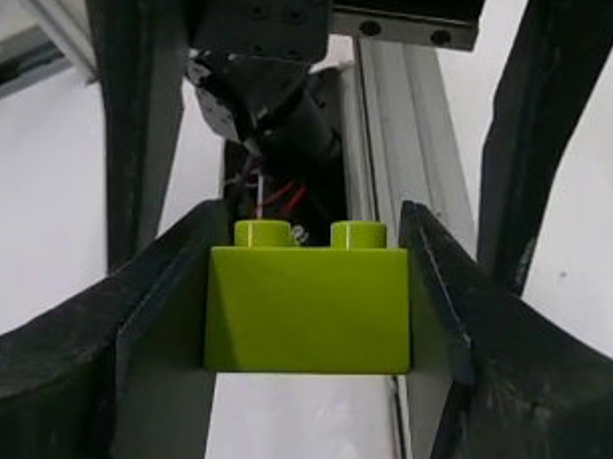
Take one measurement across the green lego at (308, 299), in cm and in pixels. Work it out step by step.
Real size ≈ 1.8 cm
Endpoints: (307, 371), (309, 249)
Size in the image = sqrt((309 - 307)^2 + (371 - 249)^2) = 122 px
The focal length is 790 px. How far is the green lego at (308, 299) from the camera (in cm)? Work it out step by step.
Depth = focal length * real size / size in the image = 790 * 1.8 / 122 = 11.7 cm
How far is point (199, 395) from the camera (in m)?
0.11
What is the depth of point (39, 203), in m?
0.76
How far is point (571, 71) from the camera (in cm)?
16.5
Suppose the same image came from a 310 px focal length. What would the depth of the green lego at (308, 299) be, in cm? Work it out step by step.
Depth = focal length * real size / size in the image = 310 * 1.8 / 122 = 4.6 cm
